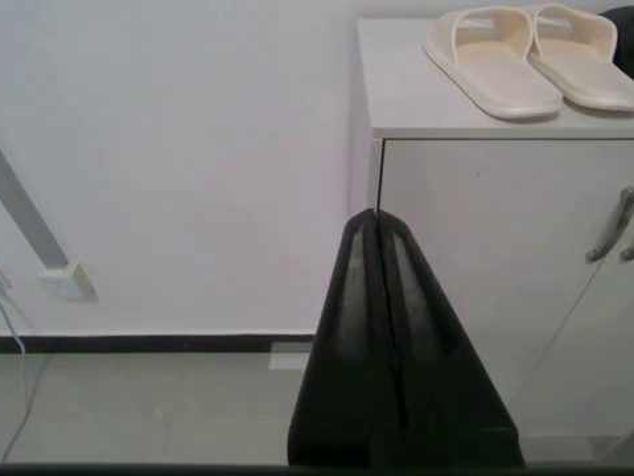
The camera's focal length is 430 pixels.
the point at column 82, row 440 depth from viewpoint	84.8 centimetres
the point at column 616, row 287 depth from viewpoint	43.9 centimetres
the point at column 97, row 347 depth from viewpoint	94.8 centimetres
the point at column 214, row 106 depth from viewpoint	58.6 centimetres
the point at column 514, row 29 depth from viewpoint	37.8 centimetres
the point at column 217, row 336 depth from viewpoint	92.7 centimetres
distance from camera to the point at column 74, row 396	90.5 centimetres
